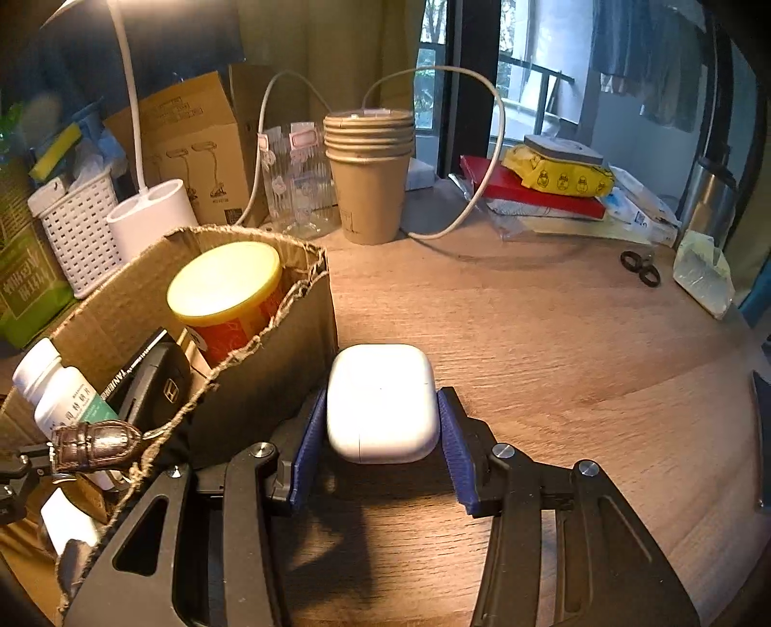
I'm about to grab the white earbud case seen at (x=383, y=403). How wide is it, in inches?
Just about 1.7 inches.
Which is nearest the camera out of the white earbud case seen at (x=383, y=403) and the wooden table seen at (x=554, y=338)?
That would be the white earbud case.
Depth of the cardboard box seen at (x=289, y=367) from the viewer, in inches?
Approximately 4.7 inches.
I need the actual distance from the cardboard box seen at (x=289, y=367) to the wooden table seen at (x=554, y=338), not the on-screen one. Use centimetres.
It's about 17.2 centimetres.
